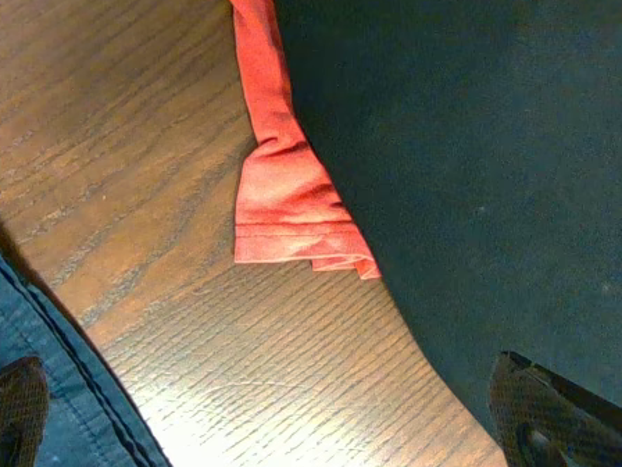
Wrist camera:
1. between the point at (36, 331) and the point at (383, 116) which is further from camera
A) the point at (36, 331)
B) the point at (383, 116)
B
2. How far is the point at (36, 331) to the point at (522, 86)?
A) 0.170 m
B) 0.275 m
B
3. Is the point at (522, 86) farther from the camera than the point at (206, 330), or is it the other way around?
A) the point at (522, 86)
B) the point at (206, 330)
A
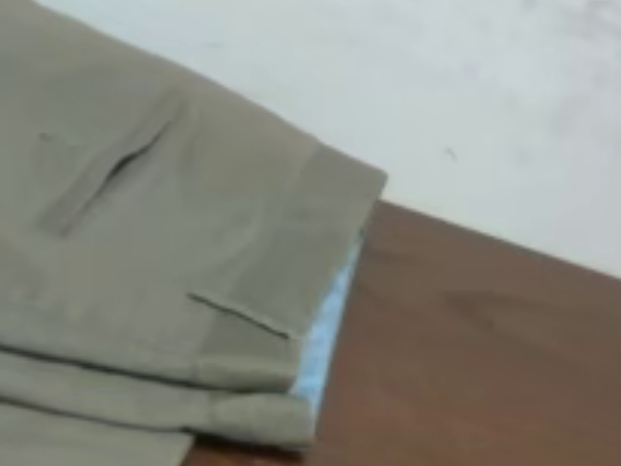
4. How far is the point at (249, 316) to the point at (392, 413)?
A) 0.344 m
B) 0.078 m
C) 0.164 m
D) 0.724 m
B
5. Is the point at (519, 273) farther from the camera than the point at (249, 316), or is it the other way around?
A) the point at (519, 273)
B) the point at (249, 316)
A
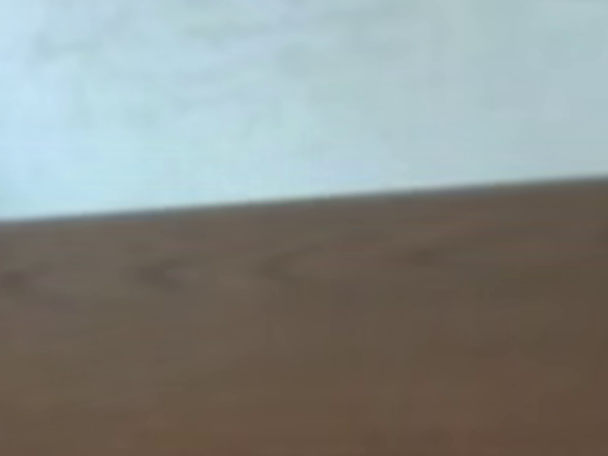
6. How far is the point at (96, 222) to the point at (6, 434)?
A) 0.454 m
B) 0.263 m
B
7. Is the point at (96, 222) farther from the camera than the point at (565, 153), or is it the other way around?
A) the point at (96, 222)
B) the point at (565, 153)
A
